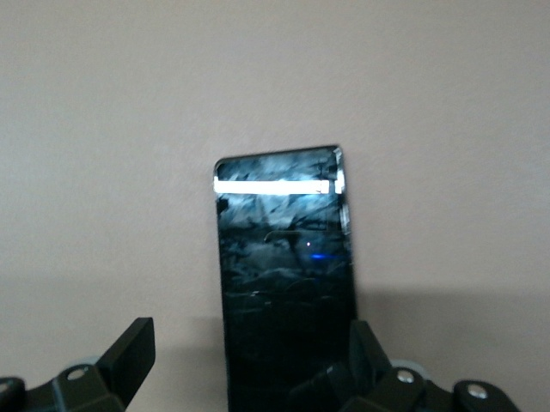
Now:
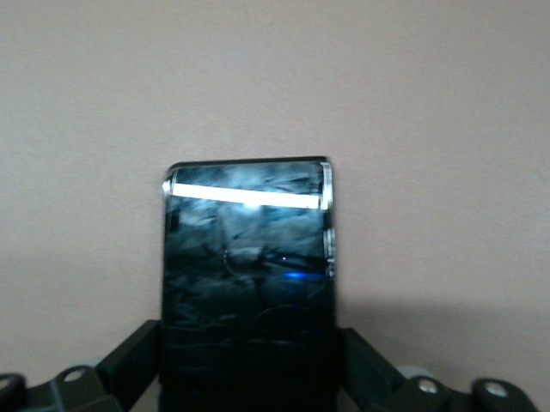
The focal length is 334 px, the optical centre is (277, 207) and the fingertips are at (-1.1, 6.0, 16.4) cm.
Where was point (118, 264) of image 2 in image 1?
[183, 240]
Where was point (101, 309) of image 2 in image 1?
[173, 275]
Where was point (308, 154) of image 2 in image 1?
[323, 143]
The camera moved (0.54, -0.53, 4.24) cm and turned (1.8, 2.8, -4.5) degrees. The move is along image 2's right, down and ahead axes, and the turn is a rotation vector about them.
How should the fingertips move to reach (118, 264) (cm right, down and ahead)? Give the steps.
Same point in image 1: (183, 240)
Lens distortion: small
Corrected for the turn = (183, 240) rotated by (-1.8, -2.8, 4.5) degrees = (162, 243)
Parallax in x = 162 − 118 = 44 px
Pixels from centre = 162 − 277 = -115 px
Depth = (focal length × move right − pixels from centre × move ahead) ÷ parallax = (334 × 0.54 − (-115) × 4.24) ÷ 44 = (180.36 − (-487.6)) ÷ 44 = 667.96 ÷ 44 = 15.2 cm
Right of the camera = (x − centre x) × depth ÷ focal length = (118 − 277) × 15.2 ÷ 334 = -7.2 cm
Down from the camera = (y − centre y) × depth ÷ focal length = (264 − 207) × 15.2 ÷ 334 = 2.6 cm
Offset = (right, down, depth) − fingertips = (-7.2, 2.6, 15.2) − (-1.1, 6.0, 16.4) = (-6.1, -3.4, -1.2) cm
Between the fingers? no
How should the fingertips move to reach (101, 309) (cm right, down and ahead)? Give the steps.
Same point in image 1: (173, 275)
Lens distortion: small
Corrected for the turn = (173, 275) rotated by (-1.8, -2.8, 4.5) degrees = (148, 278)
Parallax in x = 148 − 101 = 47 px
Pixels from centre = 148 − 277 = -129 px
Depth = (focal length × move right − pixels from centre × move ahead) ÷ parallax = (334 × 0.54 − (-129) × 4.24) ÷ 47 = (180.36 − (-546.96)) ÷ 47 = 727.32 ÷ 47 = 15.5 cm
Right of the camera = (x − centre x) × depth ÷ focal length = (101 − 277) × 15.5 ÷ 334 = -8.2 cm
Down from the camera = (y − centre y) × depth ÷ focal length = (309 − 207) × 15.5 ÷ 334 = 4.7 cm
Offset = (right, down, depth) − fingertips = (-8.2, 4.7, 15.5) − (-1.1, 6.0, 16.4) = (-7.1, -1.3, -0.9) cm
Between the fingers? no
